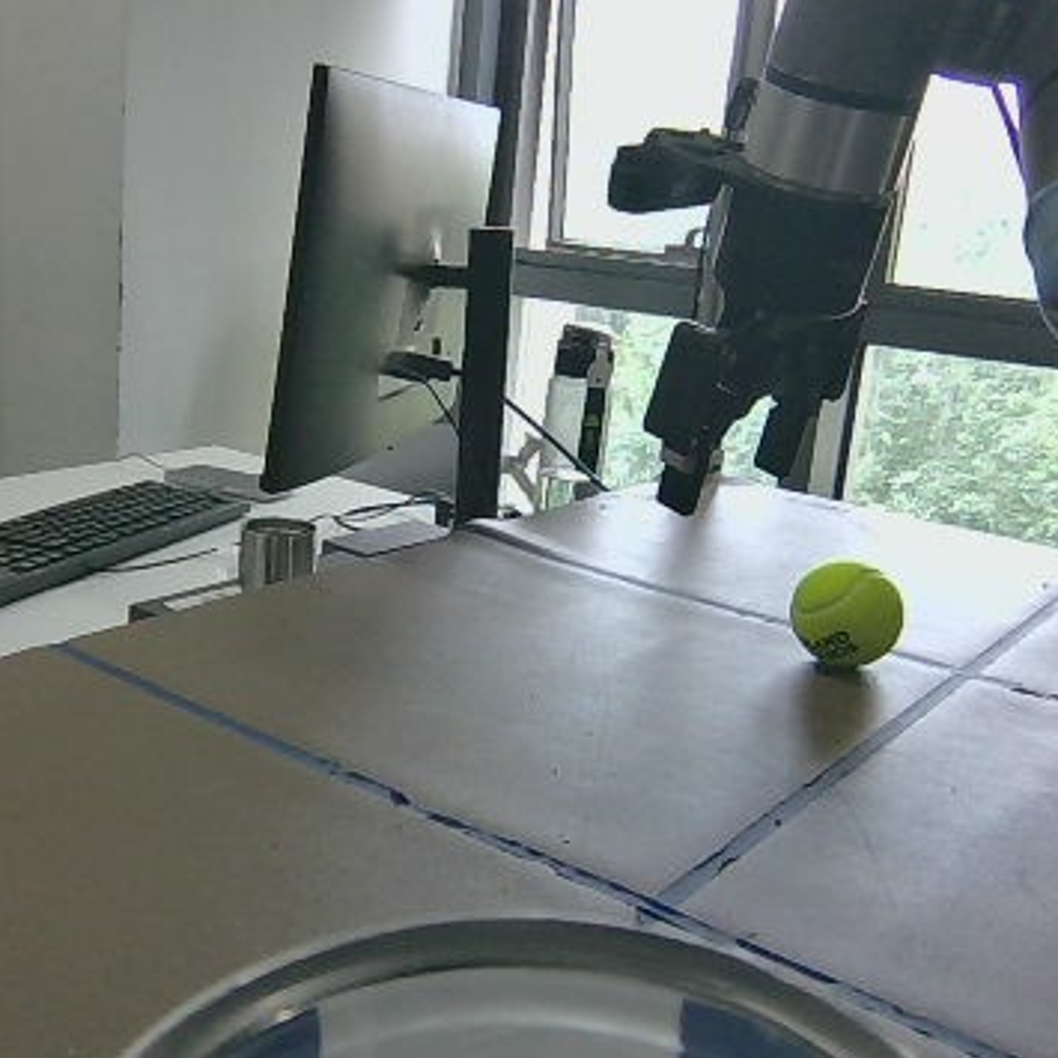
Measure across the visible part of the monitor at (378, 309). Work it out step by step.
True size ≈ 31.3 cm
Edges: (359, 463), (407, 87)
Apparent size = sqrt((407 - 359)^2 + (463 - 87)^2) = 379 px
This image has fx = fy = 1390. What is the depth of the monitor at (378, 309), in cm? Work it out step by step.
Depth = focal length * true size / apparent size = 1390 * 31.3 / 379 = 114.8 cm
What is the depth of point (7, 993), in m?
0.481
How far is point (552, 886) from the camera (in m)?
0.577
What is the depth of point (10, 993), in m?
0.481
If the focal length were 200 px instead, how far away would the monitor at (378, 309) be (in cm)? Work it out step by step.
Depth = focal length * true size / apparent size = 200 * 31.3 / 379 = 16.5 cm
